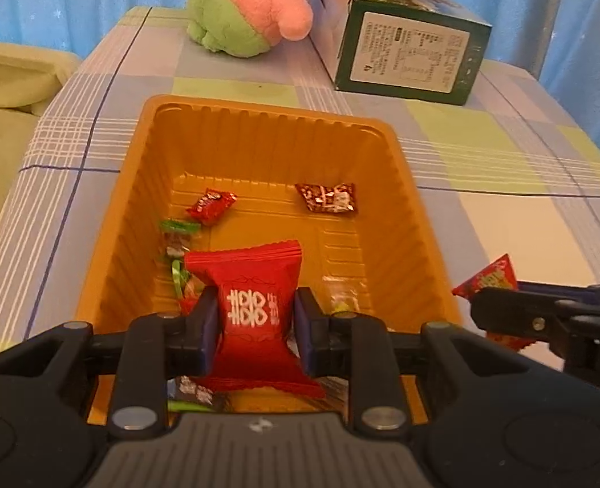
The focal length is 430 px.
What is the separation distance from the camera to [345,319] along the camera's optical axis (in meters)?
0.108

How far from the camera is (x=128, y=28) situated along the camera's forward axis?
0.557m

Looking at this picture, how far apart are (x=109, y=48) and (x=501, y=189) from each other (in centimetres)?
54.0

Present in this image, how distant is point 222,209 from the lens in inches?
13.18

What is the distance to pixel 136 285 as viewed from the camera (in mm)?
254

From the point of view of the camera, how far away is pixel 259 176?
1.235ft

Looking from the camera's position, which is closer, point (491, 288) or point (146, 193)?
point (491, 288)

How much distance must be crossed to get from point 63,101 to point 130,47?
0.163 meters

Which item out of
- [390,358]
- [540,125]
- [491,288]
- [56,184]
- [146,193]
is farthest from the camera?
[540,125]

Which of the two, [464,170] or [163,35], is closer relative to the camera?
[464,170]

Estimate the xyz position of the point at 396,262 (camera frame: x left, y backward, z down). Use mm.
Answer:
(-70, -305, 14)

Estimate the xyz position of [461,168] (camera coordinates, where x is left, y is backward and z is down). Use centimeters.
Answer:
(-18.7, -46.0, -8.2)

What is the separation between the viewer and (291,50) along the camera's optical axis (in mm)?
578

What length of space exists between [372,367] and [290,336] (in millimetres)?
64

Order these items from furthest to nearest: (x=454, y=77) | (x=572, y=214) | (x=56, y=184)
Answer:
(x=454, y=77)
(x=572, y=214)
(x=56, y=184)

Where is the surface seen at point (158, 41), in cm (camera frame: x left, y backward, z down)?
(20.1, -53.7, -28.9)

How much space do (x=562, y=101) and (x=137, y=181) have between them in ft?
3.350

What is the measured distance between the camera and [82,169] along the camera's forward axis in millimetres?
347

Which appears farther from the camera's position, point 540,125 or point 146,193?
point 540,125

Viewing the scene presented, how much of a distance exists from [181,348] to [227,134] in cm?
28.2

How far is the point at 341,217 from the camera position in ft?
1.224

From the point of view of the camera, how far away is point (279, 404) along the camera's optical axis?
24.8cm

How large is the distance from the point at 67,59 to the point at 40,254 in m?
0.785
